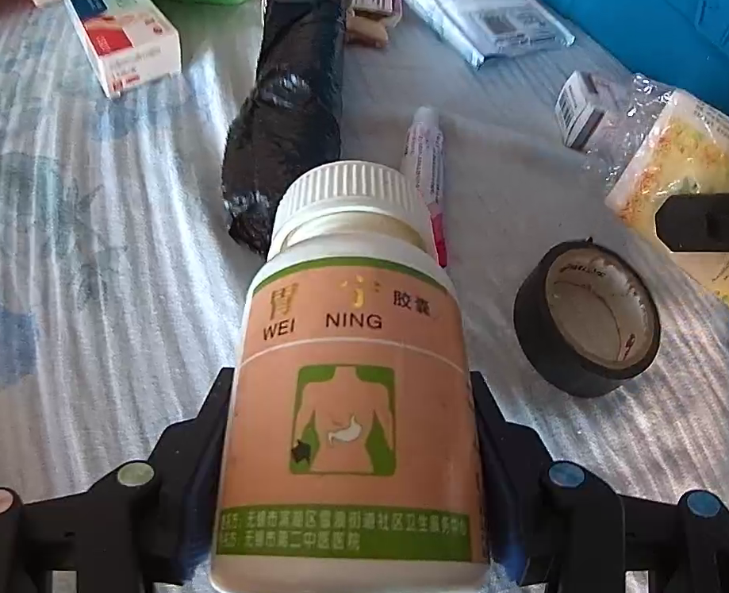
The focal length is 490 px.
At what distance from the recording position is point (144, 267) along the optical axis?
149 millimetres

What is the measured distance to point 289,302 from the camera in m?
0.094

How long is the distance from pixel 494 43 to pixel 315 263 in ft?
0.672

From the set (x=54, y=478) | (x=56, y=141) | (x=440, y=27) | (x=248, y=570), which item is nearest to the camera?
(x=248, y=570)

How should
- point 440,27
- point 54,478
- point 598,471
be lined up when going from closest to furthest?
point 54,478 → point 598,471 → point 440,27

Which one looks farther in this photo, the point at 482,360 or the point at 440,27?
the point at 440,27

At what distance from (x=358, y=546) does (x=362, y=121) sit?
0.577ft

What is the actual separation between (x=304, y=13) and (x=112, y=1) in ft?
0.349

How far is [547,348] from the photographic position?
14.9 centimetres

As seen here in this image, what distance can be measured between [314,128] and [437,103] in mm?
88

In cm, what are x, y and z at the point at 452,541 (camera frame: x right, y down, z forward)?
(1.4, 3.9, 7.0)

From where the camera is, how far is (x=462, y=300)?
0.165 m

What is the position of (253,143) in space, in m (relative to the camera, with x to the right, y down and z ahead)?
(-0.036, -0.049, 0.148)

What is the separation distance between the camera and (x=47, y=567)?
0.061m

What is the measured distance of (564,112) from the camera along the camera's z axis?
0.730ft

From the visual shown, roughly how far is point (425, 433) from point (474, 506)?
1.6 cm

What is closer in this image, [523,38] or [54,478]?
[54,478]

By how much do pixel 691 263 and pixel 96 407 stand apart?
0.197m

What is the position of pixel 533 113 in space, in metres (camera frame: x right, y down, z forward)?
(0.089, -0.093, 0.230)

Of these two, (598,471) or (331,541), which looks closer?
(331,541)

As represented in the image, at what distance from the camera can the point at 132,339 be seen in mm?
137

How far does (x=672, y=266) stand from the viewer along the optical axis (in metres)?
0.194

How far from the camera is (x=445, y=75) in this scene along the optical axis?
232mm
